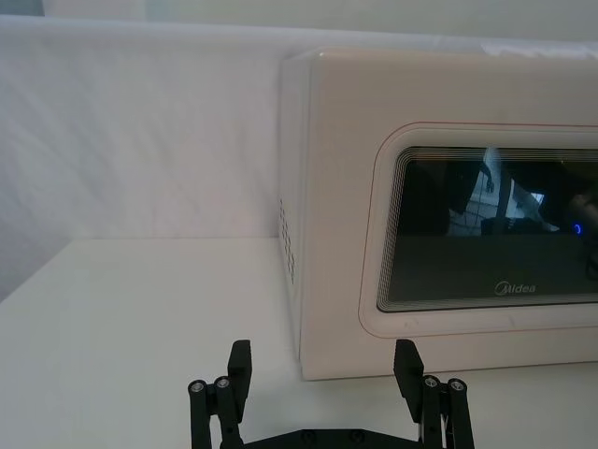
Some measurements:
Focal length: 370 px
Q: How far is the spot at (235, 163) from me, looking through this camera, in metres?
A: 0.524
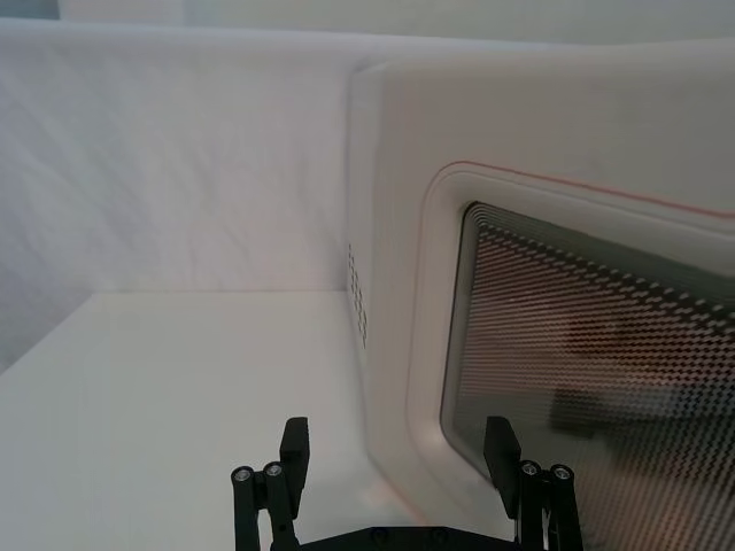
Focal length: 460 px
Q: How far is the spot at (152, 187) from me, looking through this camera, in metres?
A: 0.505
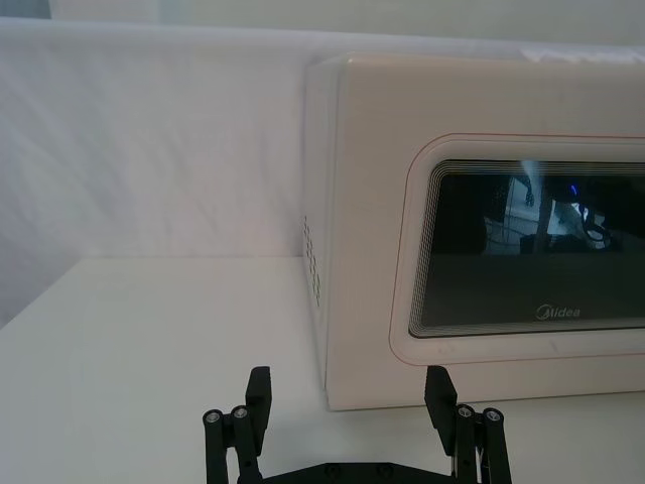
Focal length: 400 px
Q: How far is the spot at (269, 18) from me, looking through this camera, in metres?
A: 0.532
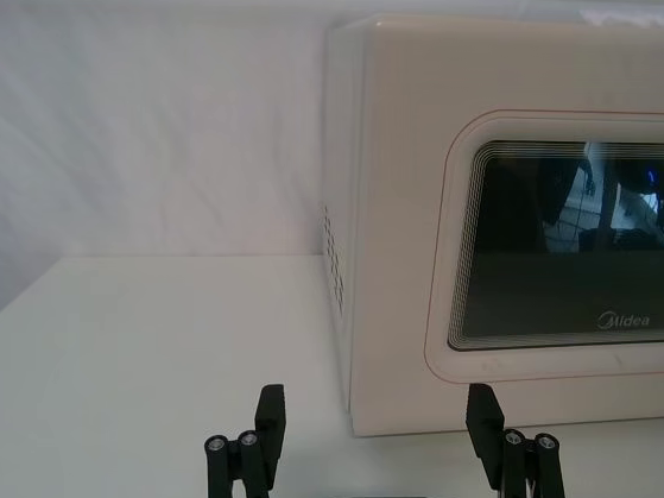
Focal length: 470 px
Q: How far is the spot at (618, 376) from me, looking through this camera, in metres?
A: 0.290
